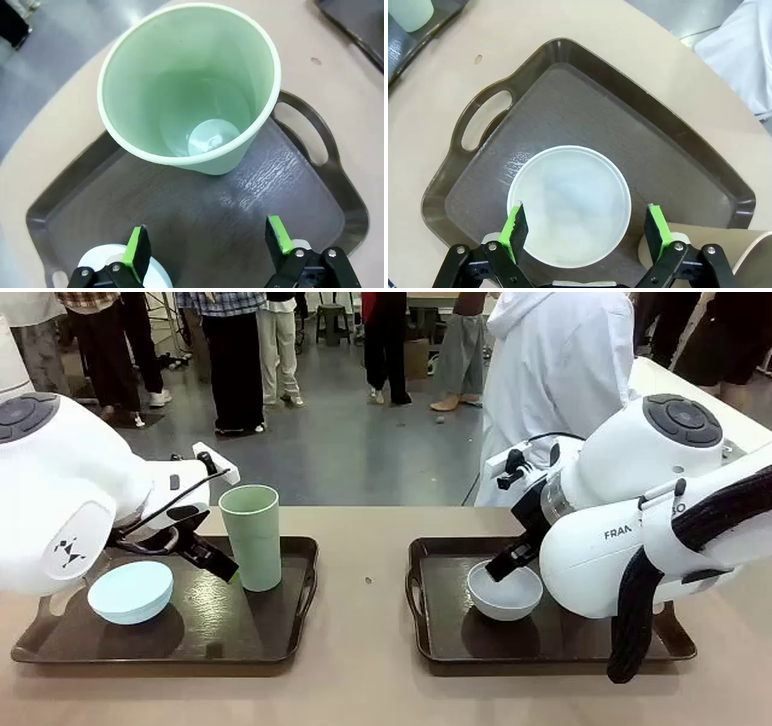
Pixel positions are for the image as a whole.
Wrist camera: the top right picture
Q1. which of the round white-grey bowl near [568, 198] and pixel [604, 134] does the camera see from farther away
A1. Pixel [604, 134].

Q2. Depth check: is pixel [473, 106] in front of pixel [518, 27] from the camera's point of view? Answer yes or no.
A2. Yes.

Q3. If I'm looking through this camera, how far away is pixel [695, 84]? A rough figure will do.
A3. Approximately 297 mm.

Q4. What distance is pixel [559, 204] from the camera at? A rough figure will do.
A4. Approximately 220 mm.

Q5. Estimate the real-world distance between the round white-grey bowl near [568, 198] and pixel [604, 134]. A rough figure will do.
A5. Approximately 89 mm.

